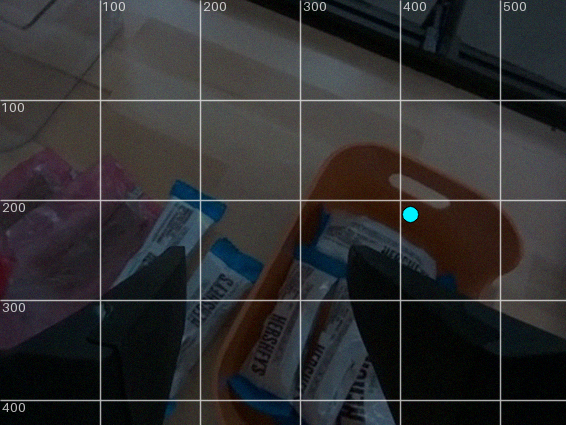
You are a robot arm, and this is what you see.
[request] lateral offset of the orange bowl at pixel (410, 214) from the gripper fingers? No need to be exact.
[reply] About 9 cm to the right.
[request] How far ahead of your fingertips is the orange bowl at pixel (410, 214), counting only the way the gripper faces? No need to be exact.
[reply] That'd be 12 cm.
